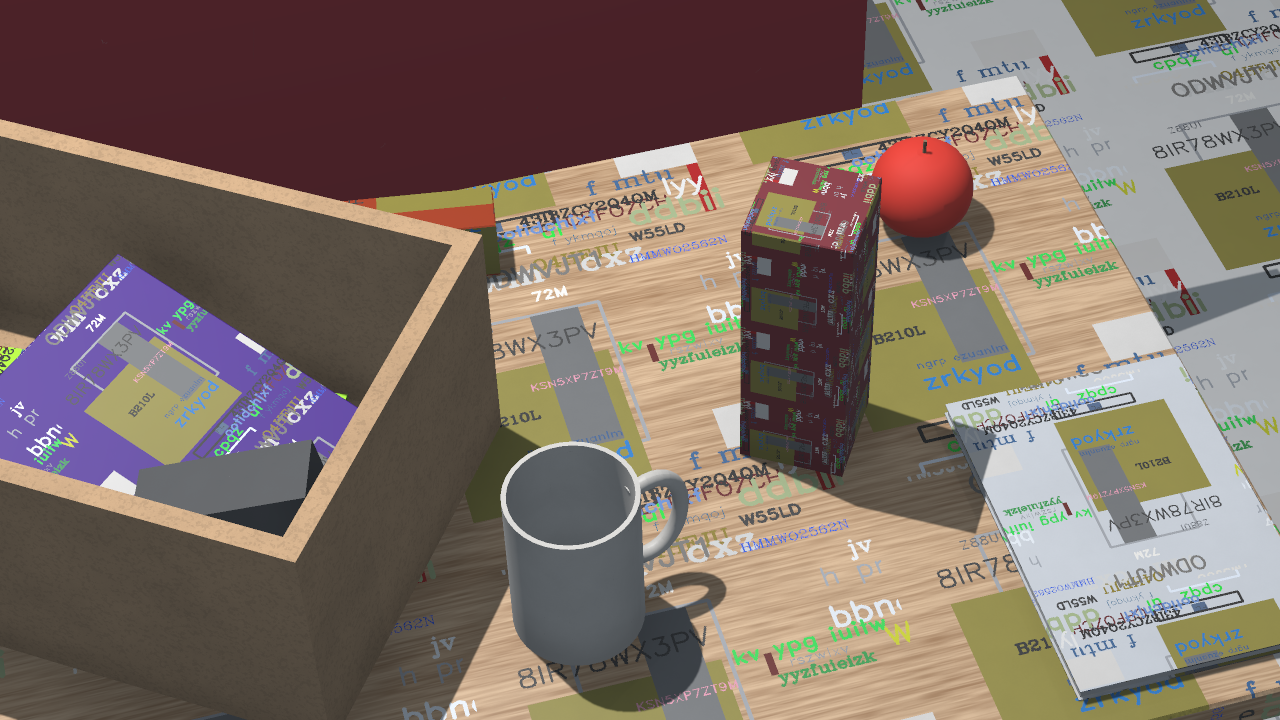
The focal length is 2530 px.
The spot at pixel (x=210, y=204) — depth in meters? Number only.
1.55
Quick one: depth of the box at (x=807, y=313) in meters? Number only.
1.49
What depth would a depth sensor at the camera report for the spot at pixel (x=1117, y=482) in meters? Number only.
1.57
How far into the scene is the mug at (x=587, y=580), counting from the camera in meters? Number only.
1.44
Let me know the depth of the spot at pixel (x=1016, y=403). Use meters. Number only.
1.61
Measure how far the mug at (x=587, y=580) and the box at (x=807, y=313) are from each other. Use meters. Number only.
0.21
